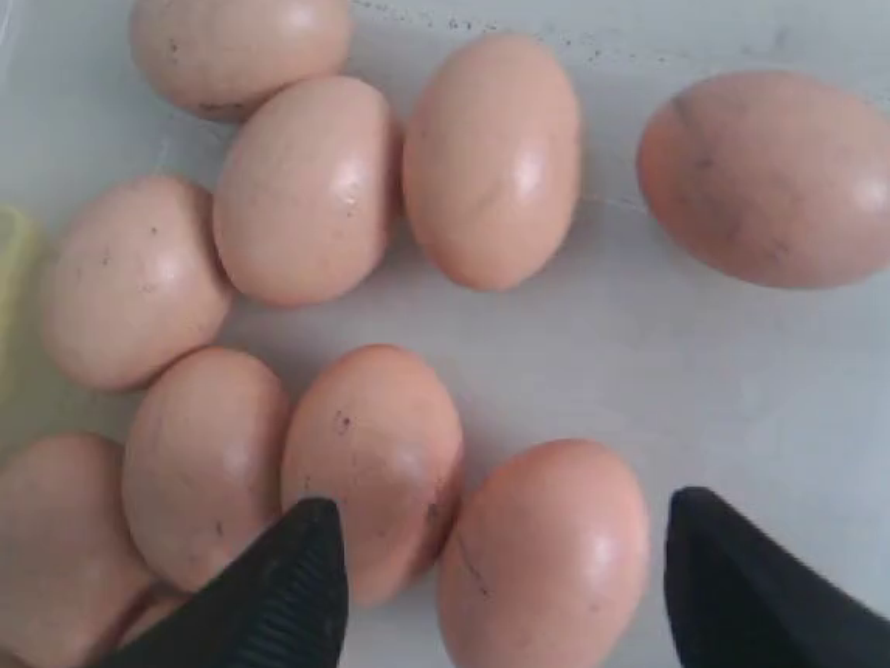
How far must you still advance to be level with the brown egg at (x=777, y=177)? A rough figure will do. 5 cm
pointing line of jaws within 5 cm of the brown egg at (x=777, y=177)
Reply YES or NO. NO
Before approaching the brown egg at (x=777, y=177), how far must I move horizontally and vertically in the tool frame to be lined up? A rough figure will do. right 5 cm, then up 5 cm
